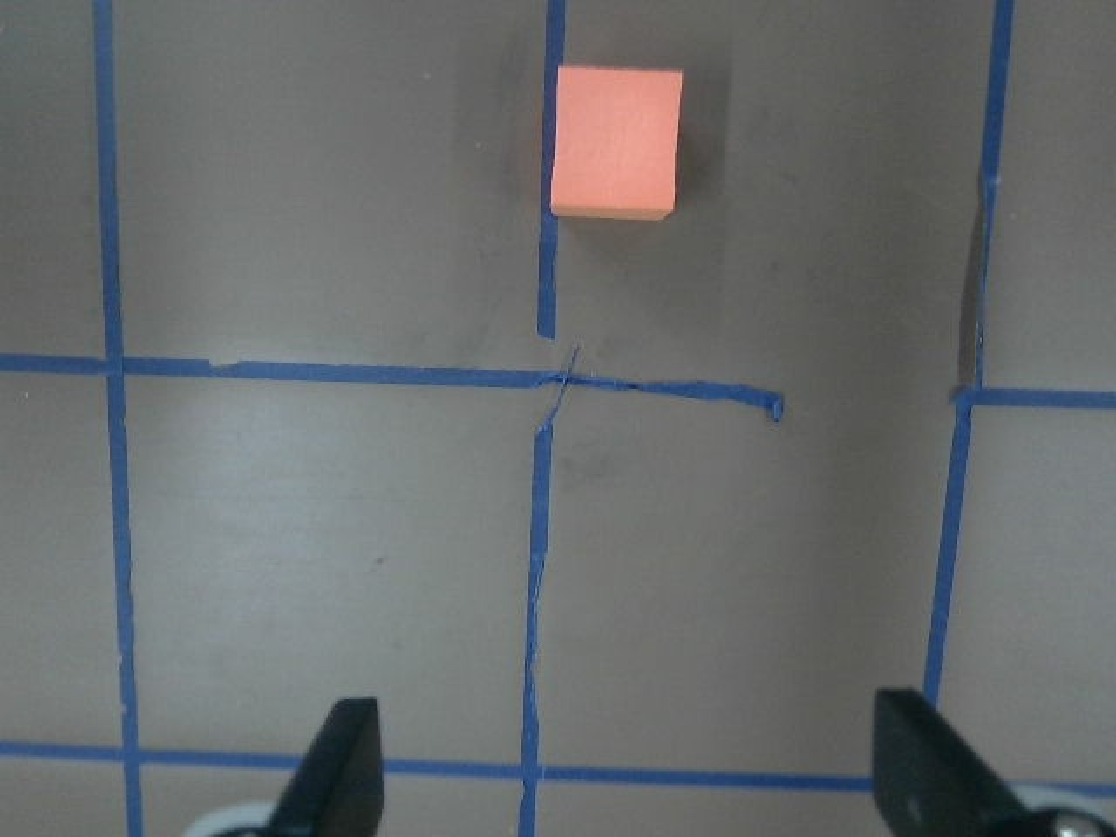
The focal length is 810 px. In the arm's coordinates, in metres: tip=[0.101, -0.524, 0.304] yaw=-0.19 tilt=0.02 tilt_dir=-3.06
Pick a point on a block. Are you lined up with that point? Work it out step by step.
Block: at (618, 112)
Going straight down, the gripper lands at: (594, 466)
Gap right in the image: about 0.012 m
Gap up in the image: about 0.181 m
Image right, in the arm's axes = (cos(yaw), sin(yaw)) = (cos(-0.19), sin(-0.19)) = (0.982, -0.189)
Image up, in the arm's axes = (-sin(yaw), cos(yaw)) = (0.189, 0.982)
Move = gap right * image right + gap up * image up = 0.012 * (0.982, -0.189) + 0.181 * (0.189, 0.982) = (0.046, 0.175) m
New position = tip + move = (0.101, -0.524) + (0.046, 0.175) = (0.147, -0.349) m
Length of the move = sqrt(0.046^2 + 0.175^2) = 0.181 m
Lined up (within 0.02 m)? 0.181 >= 0.02, so no
